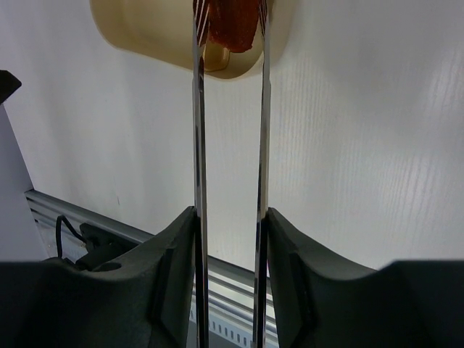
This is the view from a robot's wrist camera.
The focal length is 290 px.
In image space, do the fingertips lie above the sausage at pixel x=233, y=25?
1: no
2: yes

1

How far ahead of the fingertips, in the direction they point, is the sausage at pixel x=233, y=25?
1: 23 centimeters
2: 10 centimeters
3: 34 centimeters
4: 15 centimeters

2

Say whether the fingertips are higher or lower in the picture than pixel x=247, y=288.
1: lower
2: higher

2

